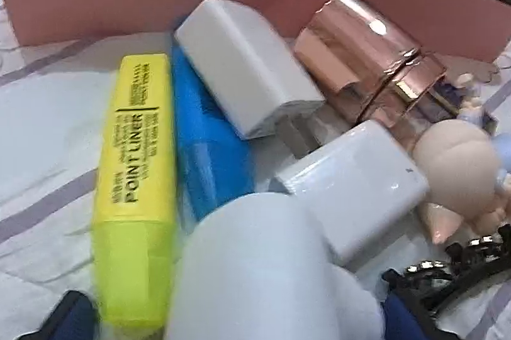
Operator: If a push sent the yellow highlighter at (134,198) sliding away from the blue highlighter at (214,158), which direction would it head from the camera's viewpoint, right or left?
Robot: left
Operator: Would the yellow highlighter at (134,198) have to move rightward in the image to sit directly above or below the blue highlighter at (214,158)?
Robot: yes
